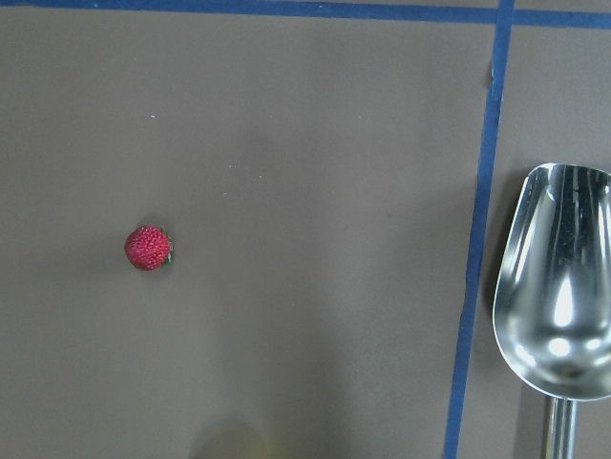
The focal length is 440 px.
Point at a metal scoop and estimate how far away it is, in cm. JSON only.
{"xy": [563, 287], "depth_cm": 28.8}
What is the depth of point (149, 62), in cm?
31.8
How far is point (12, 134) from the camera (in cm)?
33.6
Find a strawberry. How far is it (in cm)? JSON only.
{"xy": [148, 249], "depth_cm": 31.2}
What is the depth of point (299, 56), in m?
0.307
